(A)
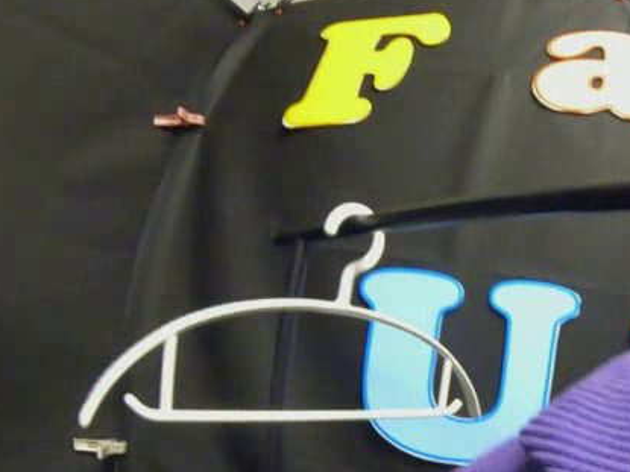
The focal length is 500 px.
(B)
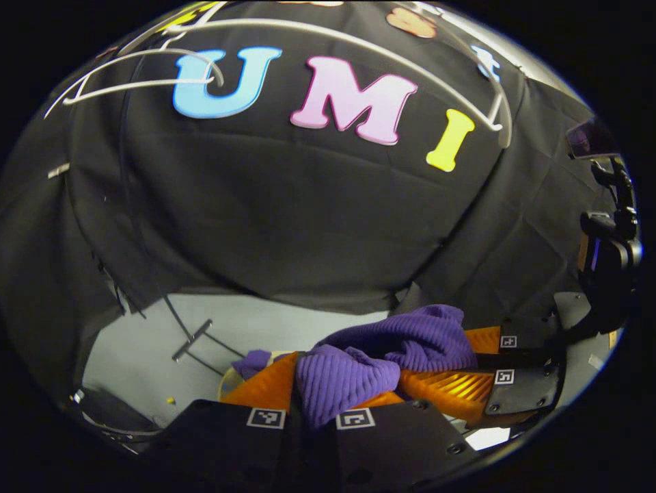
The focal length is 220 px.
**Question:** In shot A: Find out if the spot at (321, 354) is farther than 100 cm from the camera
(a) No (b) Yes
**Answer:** a

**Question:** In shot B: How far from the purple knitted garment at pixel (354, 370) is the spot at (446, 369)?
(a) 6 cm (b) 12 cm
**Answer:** a

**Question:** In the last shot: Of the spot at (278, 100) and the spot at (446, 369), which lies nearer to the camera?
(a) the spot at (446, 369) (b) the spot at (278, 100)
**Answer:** a

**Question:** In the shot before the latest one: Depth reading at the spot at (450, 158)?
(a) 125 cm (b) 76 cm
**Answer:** b

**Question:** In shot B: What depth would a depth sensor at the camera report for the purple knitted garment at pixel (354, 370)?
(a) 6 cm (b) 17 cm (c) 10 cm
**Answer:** c

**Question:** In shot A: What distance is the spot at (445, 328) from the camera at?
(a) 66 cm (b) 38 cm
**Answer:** a

